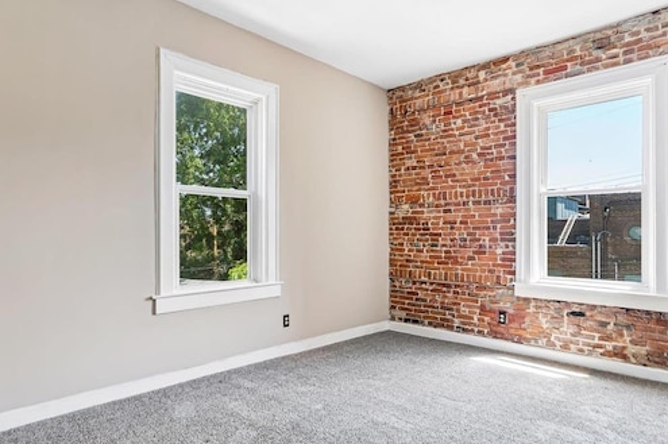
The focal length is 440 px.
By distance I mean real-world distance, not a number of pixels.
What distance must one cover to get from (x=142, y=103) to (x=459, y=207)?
122 inches

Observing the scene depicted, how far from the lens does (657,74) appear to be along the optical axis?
3.51 m

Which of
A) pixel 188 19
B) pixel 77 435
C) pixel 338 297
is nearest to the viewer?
pixel 77 435

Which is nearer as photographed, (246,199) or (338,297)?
(246,199)

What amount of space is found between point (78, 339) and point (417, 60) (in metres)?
3.76

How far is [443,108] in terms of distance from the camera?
15.6ft

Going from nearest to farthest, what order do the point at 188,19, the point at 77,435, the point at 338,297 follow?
the point at 77,435 < the point at 188,19 < the point at 338,297

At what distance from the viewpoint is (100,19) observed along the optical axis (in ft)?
9.38

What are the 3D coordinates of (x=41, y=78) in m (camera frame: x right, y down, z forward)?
(-1.74, -0.84, 2.58)

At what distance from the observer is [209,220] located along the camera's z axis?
11.6 feet

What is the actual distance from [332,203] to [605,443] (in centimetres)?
294

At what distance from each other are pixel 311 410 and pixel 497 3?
3154mm

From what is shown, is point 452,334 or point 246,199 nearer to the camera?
point 246,199

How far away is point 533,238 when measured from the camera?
13.6 feet

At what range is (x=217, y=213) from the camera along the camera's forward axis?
361 cm

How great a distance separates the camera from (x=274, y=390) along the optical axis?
3009 mm

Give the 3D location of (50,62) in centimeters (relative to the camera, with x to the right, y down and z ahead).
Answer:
(-170, -95, 263)

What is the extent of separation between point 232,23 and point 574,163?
3.13 metres

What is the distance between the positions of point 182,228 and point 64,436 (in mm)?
1564

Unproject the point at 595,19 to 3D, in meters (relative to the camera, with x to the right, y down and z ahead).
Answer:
(2.05, -1.58, 3.67)

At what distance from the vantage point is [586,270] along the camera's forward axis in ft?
12.9

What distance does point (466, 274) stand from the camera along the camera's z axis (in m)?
4.53

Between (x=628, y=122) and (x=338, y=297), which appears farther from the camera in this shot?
(x=338, y=297)
